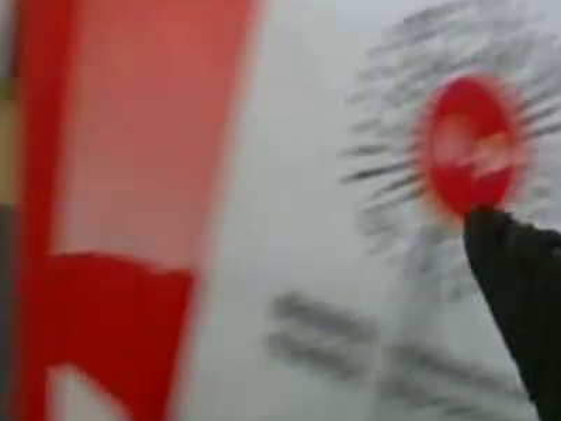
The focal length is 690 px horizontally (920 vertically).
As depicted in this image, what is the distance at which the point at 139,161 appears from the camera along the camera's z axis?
0.480ft

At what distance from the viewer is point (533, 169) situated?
0.14 m

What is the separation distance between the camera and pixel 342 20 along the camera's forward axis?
0.13 meters

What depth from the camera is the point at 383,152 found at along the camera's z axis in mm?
139

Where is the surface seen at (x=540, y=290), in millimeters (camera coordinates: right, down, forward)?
(37, 9, 110)

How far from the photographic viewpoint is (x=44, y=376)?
16.6cm

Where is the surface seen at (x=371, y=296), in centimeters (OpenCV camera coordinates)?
(1.7, 1.3, 14.3)

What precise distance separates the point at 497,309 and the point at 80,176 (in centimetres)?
8.9

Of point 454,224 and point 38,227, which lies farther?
point 38,227

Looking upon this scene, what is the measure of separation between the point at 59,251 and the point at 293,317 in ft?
0.19

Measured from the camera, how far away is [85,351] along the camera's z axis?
0.510 feet

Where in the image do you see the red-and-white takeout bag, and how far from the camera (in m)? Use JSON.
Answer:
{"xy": [359, 138], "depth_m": 0.138}

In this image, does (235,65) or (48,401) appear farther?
(48,401)

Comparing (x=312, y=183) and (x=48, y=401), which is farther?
(x=48, y=401)

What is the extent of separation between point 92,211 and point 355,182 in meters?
0.06

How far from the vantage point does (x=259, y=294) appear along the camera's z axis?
143 millimetres

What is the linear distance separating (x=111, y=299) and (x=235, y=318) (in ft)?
0.10

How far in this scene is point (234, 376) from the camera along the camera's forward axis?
0.14m
